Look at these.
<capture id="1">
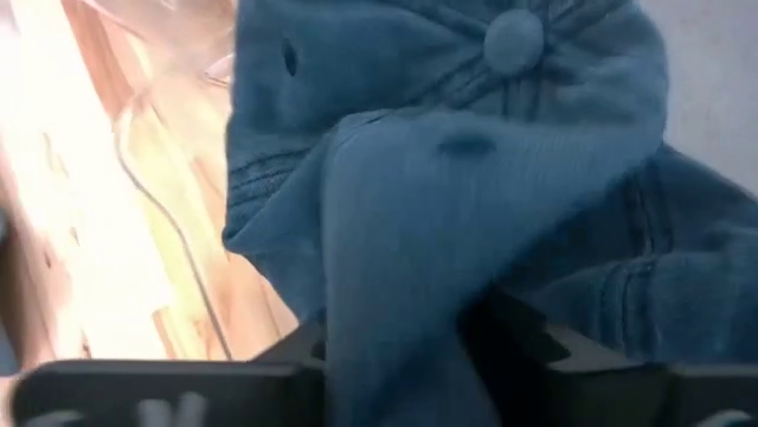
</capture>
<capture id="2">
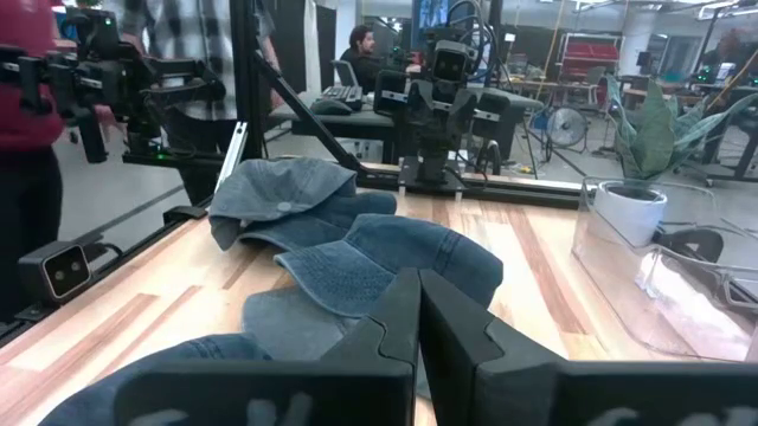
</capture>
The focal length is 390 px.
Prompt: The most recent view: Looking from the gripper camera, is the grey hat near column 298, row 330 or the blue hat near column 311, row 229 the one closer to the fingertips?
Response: grey hat

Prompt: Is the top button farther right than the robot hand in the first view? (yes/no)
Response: Yes.

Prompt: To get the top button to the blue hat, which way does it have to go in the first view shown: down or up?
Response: down

